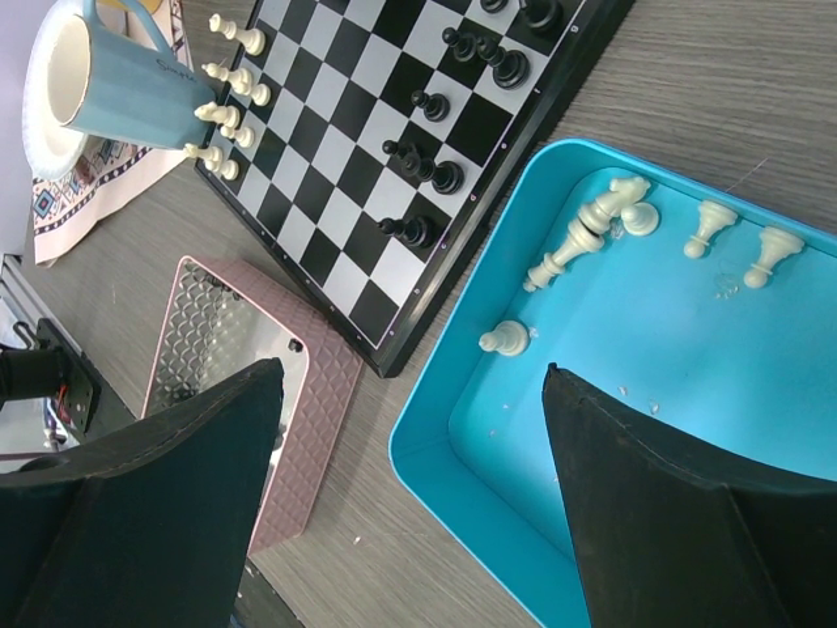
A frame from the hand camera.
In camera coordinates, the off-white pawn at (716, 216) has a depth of 0.213 m.
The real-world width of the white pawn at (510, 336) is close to 0.018 m.
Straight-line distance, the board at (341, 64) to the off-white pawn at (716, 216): 0.255 m.
